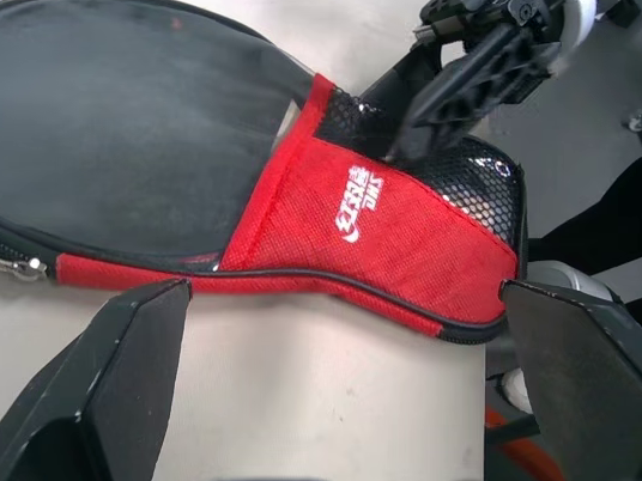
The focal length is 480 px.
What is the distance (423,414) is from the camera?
176mm

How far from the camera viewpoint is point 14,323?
0.484 feet

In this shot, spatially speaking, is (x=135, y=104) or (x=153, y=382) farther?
(x=135, y=104)

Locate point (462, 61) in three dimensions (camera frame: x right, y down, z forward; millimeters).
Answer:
(57, -72, 193)

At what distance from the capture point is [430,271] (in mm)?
189

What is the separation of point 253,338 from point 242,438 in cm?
3.6

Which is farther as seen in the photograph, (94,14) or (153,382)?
(94,14)

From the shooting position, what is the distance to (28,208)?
0.159 meters

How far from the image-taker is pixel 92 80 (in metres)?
0.205

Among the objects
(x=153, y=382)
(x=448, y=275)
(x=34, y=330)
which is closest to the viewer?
(x=153, y=382)

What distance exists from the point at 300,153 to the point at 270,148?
0.016 meters

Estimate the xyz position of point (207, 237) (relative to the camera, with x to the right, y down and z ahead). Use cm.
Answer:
(-4.2, -0.1, 17.5)

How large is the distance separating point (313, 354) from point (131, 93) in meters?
0.139

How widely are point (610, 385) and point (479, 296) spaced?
4.92 inches

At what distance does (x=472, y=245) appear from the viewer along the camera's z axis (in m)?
0.197

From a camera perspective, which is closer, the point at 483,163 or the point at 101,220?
the point at 101,220

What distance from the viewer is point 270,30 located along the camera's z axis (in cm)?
29.5

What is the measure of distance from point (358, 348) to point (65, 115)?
151mm

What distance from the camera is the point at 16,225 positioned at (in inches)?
6.08

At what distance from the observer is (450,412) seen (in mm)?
180

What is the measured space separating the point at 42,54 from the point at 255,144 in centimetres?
10.0

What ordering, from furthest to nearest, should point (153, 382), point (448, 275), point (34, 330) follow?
point (448, 275)
point (34, 330)
point (153, 382)

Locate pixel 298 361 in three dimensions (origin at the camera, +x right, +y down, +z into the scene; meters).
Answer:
(-0.008, 0.045, 0.173)
